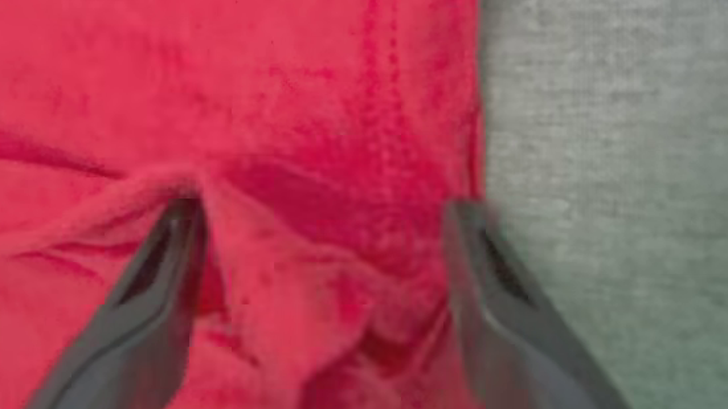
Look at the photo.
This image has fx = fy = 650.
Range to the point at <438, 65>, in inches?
3.9 in
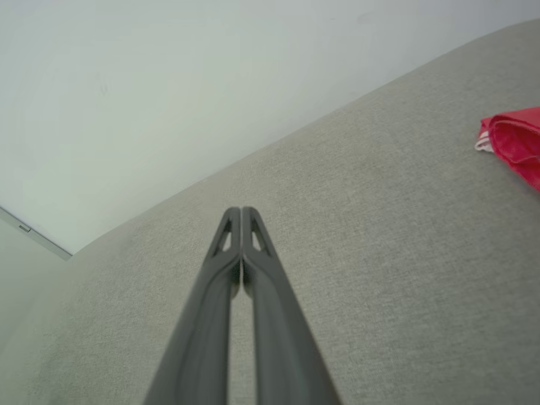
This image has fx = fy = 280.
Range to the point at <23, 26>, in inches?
20.7 in
